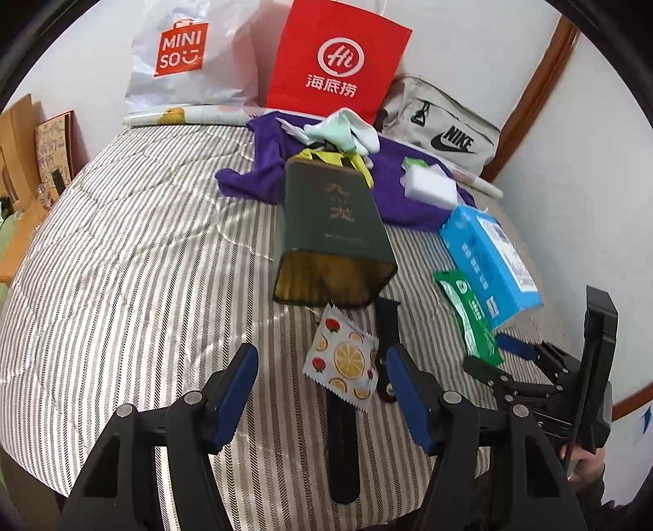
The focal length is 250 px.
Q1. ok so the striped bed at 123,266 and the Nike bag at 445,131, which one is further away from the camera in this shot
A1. The Nike bag lies farther out.

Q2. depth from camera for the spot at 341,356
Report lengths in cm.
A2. Its depth is about 16.6 cm.

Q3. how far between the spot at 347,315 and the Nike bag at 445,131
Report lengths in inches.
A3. Around 19.4 in.

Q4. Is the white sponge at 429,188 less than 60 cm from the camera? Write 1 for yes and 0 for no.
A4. 1

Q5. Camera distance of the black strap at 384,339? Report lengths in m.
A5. 0.199 m or so.

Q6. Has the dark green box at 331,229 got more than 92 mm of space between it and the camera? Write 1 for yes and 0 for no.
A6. 1

